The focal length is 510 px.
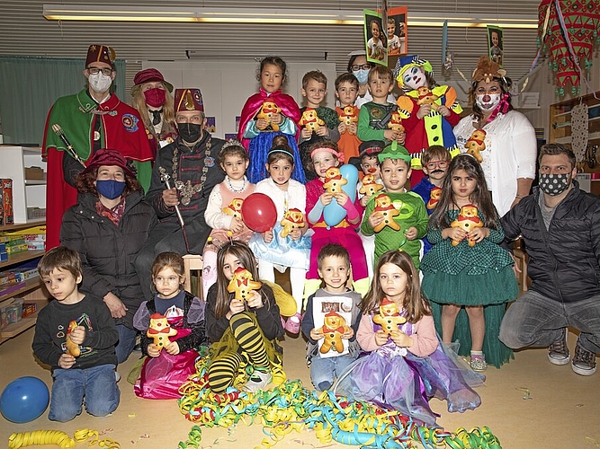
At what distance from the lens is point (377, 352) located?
9.48 feet

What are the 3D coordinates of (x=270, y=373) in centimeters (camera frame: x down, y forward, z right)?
(94, 318, -19)

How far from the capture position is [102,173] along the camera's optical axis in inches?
144

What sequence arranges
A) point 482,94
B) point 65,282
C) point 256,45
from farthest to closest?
point 256,45 → point 482,94 → point 65,282

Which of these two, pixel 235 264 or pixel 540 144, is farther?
pixel 540 144

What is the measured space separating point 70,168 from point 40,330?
1.76 metres

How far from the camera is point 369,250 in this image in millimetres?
3765

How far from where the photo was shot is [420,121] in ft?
14.1

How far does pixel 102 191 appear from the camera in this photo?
3.66 meters

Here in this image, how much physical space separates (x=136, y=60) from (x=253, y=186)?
6860 mm

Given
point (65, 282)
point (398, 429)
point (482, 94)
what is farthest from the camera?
point (482, 94)

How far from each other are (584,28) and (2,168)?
209 inches

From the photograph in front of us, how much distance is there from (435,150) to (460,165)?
18.9 inches

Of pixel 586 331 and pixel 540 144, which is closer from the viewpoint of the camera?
pixel 586 331

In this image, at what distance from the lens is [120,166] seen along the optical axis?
3706 millimetres

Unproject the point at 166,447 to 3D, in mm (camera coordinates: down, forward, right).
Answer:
(1099, 2495, -654)

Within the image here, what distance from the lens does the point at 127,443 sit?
8.36 ft

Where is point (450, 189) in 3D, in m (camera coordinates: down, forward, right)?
(-0.24, 3.45, 1.03)

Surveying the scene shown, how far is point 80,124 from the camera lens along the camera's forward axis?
4.38 m

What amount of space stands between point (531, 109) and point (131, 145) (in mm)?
9364

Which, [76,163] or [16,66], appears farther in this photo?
[16,66]

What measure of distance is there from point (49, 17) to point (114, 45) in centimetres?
241

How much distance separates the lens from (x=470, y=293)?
3.31 m
